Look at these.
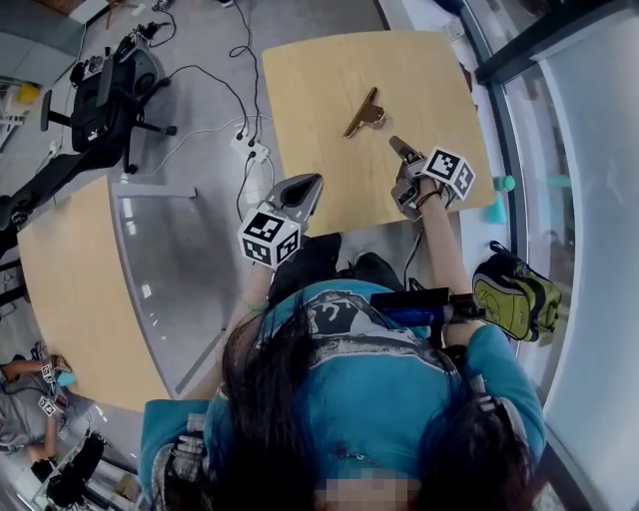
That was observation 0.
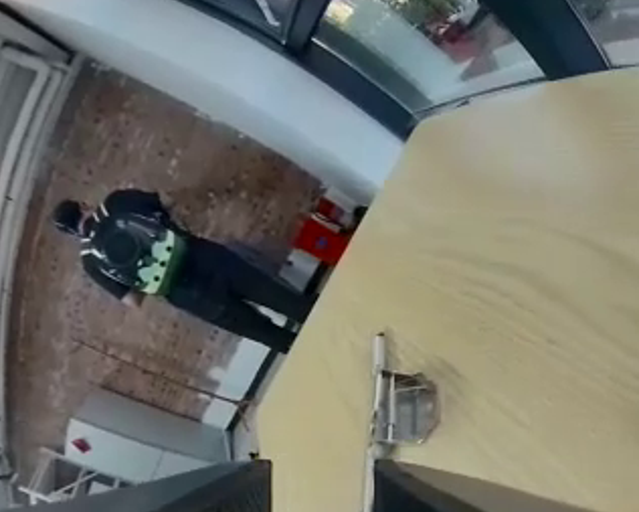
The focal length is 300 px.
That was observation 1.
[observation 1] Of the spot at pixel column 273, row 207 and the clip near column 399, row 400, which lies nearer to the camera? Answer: The clip near column 399, row 400
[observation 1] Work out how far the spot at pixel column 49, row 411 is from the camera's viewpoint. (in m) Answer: About 2.37 m
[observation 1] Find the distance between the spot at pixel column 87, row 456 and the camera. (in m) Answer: About 1.96 m
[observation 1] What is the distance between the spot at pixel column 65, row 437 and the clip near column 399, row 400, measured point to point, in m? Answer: About 4.13 m
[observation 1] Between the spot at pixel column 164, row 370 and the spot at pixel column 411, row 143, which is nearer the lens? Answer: The spot at pixel column 411, row 143
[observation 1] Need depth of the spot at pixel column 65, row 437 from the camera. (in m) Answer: About 2.47 m
